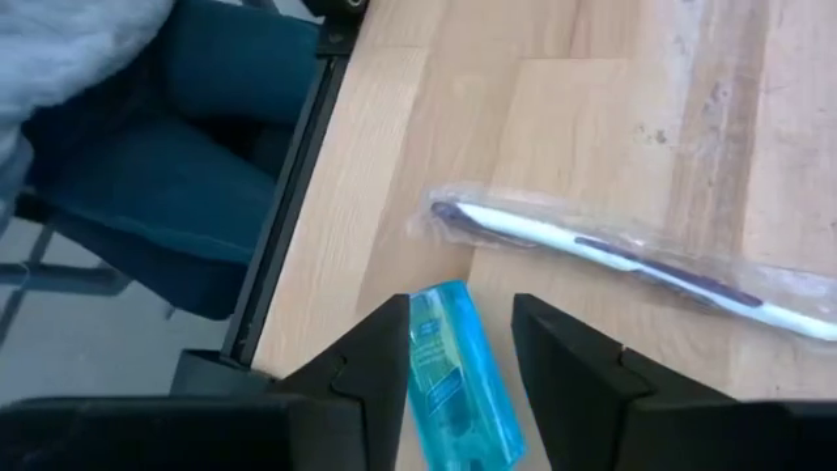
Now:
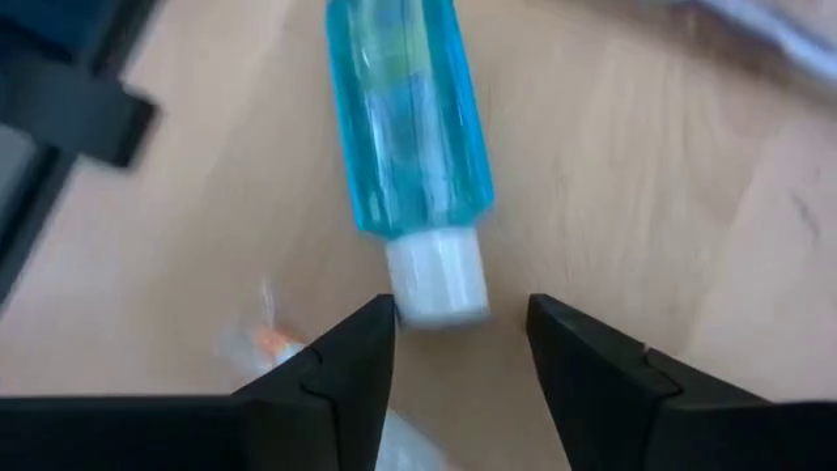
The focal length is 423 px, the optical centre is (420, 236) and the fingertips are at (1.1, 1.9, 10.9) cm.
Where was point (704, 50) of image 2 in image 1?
[661, 301]
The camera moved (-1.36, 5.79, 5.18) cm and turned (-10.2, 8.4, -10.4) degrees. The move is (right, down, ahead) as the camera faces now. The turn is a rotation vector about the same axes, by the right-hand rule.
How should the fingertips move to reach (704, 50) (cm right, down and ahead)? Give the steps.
Same point in image 1: (661, 301)
Lens distortion: small
With the camera's turn undone = (661, 301) rotated by (10.2, -8.4, 10.4) degrees = (574, 257)
Shift in y = 257 - 50 = 207 px
Pixels from centre = 257 - 236 = 21 px
Depth = (focal length · move down - pixels from centre · move ahead) / shift = (423 · 5.79 - 21 · 5.18) / 207 = (2449.17 - 108.78) / 207 = 2340.39 / 207 = 11.3 cm
Right of the camera = (x - centre x) · depth / focal length = (704 - 420) · 11.3 / 423 = 7.6 cm
Down from the camera = (y - centre y) · depth / focal length = (50 - 236) · 11.3 / 423 = -5.0 cm
From the fingertips = (right, down, depth) - fingertips = (7.6, -5.0, 11.3) - (1.1, 1.9, 10.9) = (6.5, -6.9, 0.4) cm
Between the fingers? no
